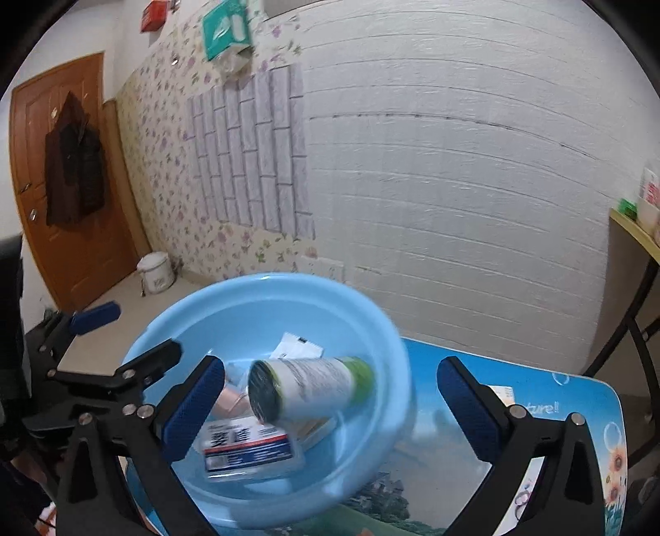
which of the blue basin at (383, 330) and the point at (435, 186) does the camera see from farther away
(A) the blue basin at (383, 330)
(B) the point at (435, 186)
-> (B) the point at (435, 186)
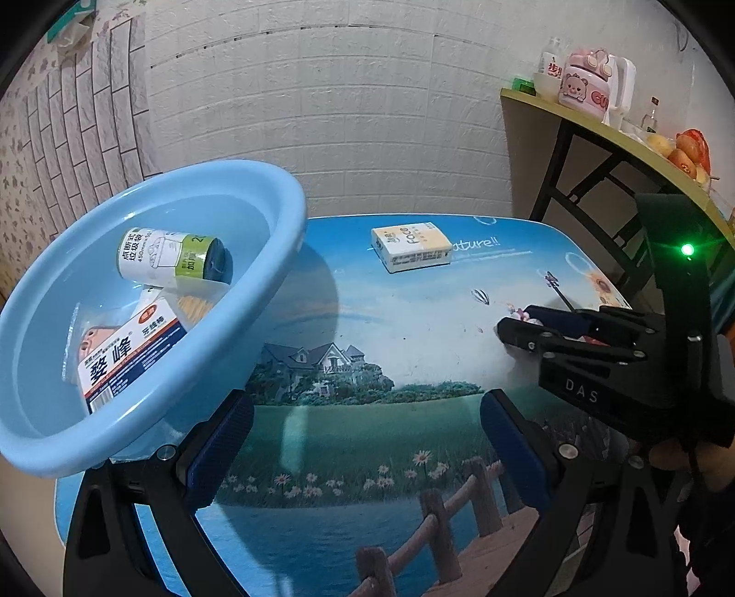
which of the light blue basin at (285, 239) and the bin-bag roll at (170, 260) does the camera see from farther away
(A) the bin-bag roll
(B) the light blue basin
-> (A) the bin-bag roll
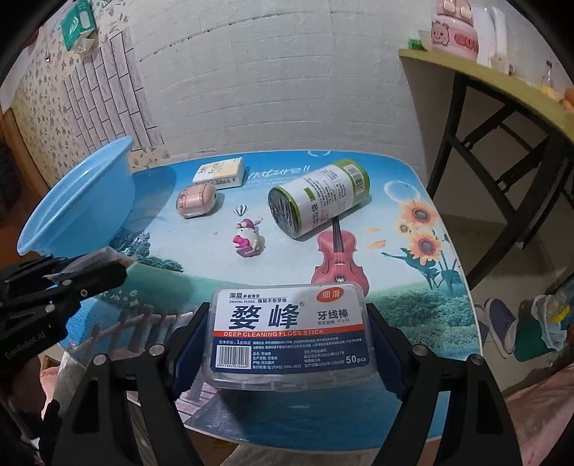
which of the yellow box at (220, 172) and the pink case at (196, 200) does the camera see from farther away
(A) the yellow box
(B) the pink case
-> (A) the yellow box
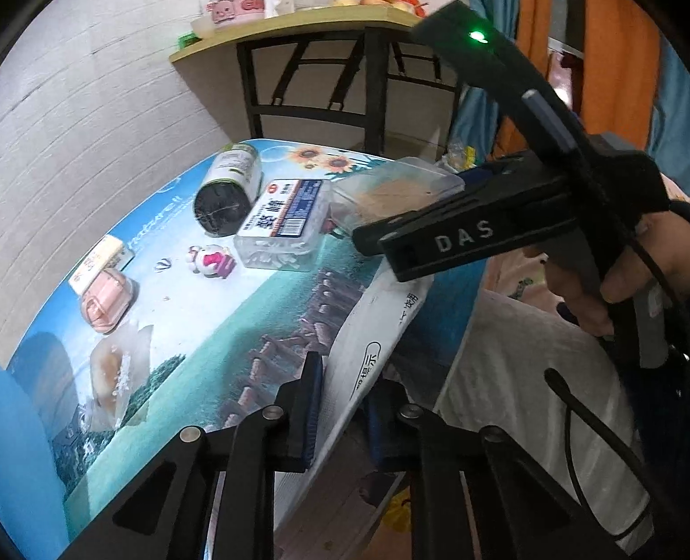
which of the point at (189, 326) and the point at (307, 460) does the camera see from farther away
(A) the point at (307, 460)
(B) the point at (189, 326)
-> (B) the point at (189, 326)
